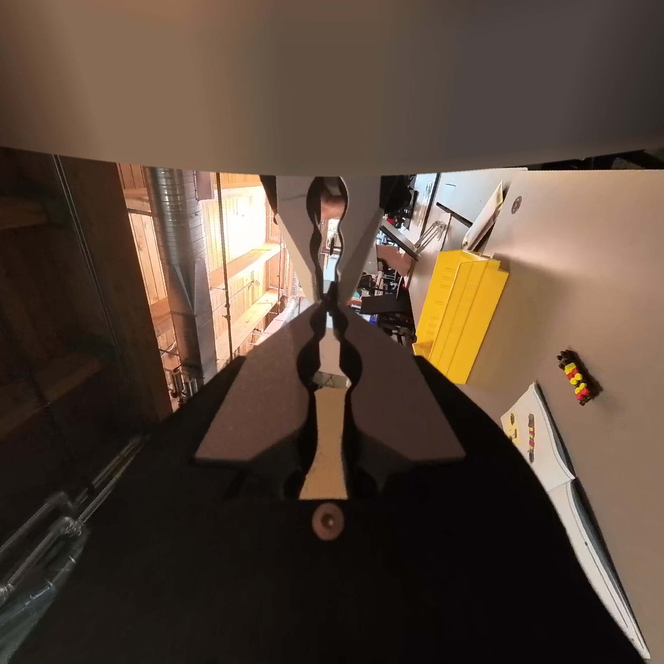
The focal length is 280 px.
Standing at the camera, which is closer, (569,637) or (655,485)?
(569,637)

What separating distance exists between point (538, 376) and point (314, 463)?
0.48 metres

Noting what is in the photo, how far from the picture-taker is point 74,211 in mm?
1955

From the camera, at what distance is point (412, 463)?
64 mm

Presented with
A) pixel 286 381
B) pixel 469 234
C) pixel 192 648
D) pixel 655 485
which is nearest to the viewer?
pixel 192 648

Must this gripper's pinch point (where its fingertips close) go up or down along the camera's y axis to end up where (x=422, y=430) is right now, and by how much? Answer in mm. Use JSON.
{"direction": "down", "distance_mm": 40}

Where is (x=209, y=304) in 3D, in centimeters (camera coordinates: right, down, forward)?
(-132.6, -29.5, 302.2)

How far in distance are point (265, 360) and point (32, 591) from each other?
3151mm

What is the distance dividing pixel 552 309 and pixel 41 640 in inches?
20.62

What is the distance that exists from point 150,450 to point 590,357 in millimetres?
434

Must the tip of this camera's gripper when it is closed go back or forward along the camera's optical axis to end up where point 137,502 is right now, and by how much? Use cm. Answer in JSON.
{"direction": "back", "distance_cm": 9.6}

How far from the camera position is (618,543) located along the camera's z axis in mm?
255

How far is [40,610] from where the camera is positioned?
185.7cm

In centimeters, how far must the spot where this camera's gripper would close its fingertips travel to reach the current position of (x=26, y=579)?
323.3

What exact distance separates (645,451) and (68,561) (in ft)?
10.52

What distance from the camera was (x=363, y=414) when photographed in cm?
7.5

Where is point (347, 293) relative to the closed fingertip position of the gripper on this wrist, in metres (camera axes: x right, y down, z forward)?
(0.009, -0.008, 0.011)

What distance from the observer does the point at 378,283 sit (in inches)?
192.63

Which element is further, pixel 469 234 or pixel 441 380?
pixel 469 234

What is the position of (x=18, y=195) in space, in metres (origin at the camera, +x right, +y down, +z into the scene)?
(-2.165, -0.944, 1.923)

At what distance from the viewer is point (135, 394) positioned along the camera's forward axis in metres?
2.87

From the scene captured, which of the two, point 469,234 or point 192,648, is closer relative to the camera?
point 192,648

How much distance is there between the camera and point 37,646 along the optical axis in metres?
0.04

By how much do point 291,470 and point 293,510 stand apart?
0.81 inches

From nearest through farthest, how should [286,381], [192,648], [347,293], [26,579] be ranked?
[192,648], [286,381], [347,293], [26,579]

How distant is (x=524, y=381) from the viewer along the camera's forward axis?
440mm

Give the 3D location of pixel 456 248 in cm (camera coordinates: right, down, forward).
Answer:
(46.5, -31.0, 103.9)
